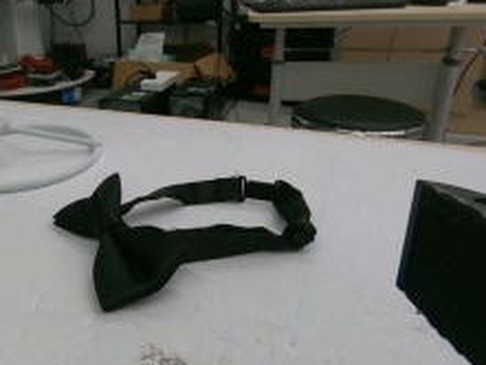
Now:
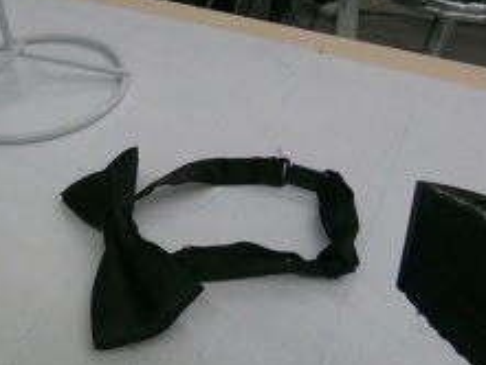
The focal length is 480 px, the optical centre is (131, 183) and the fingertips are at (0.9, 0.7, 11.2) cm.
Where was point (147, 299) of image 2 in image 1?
[144, 263]
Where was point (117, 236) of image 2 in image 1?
[110, 227]
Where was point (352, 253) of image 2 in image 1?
[310, 225]
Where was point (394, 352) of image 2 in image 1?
[359, 289]
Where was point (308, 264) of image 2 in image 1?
[276, 238]
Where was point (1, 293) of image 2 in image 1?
[5, 286]
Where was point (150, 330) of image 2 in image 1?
[151, 286]
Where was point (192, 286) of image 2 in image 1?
[183, 246]
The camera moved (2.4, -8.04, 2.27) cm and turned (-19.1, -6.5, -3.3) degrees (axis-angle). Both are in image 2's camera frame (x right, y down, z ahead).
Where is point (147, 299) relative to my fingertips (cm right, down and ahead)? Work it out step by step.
Match in image 1: (144, 263)
Lens distortion: small
Without the rotation = (144, 263) rotated by (19.1, 6.5, 3.3) degrees = (199, 104)
Shift in y = 104 - 299 = -195 px
Pixels from centre = 104 - 183 = -79 px
Depth = (focal length * move down - pixels from centre * move ahead) / shift = (480 * (-8.04) - (-79) * 2.27) / (-195) = (-3859.2 - (-179.33)) / (-195) = -3679.87 / (-195) = 18.9 cm
Right of the camera = (x - centre x) * depth / focal length = (147 - 131) * 18.9 / 480 = 0.6 cm
Down from the camera = (y - centre y) * depth / focal length = (299 - 183) * 18.9 / 480 = 4.6 cm
From the fingertips = (right, down, depth) - fingertips = (0.6, 4.6, 18.9) - (0.9, 0.7, 11.2) = (-0.3, 3.9, 7.7) cm
Is that point where the fingertips would close? no
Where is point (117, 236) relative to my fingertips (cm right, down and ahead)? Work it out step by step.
Match in image 1: (110, 227)
Lens distortion: small
Without the rotation = (110, 227) rotated by (19.1, 6.5, 3.3) degrees = (167, 65)
Shift in y = 65 - 236 = -171 px
Pixels from centre = 65 - 183 = -118 px
Depth = (focal length * move down - pixels from centre * move ahead) / shift = (480 * (-8.04) - (-118) * 2.27) / (-171) = (-3859.2 - (-267.86)) / (-171) = -3591.34 / (-171) = 21.0 cm
Right of the camera = (x - centre x) * depth / focal length = (117 - 131) * 21.0 / 480 = -0.6 cm
Down from the camera = (y - centre y) * depth / focal length = (236 - 183) * 21.0 / 480 = 2.3 cm
From the fingertips = (right, down, depth) - fingertips = (-0.6, 2.3, 21.0) - (0.9, 0.7, 11.2) = (-1.5, 1.6, 9.8) cm
Is that point where the fingertips would close? no
